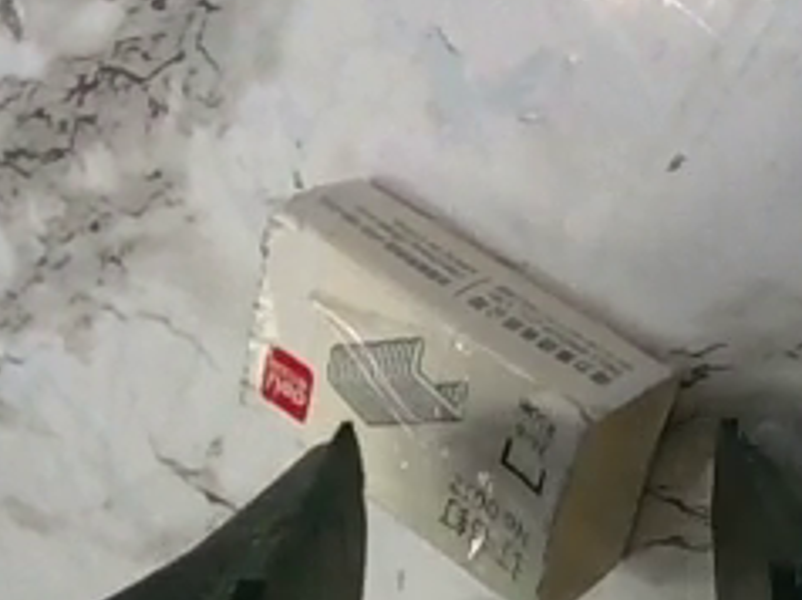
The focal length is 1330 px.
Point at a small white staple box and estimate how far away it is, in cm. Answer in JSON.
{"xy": [503, 412], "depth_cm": 15.1}
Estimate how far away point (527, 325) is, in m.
0.155
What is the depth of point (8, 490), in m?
0.264
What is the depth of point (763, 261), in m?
0.145
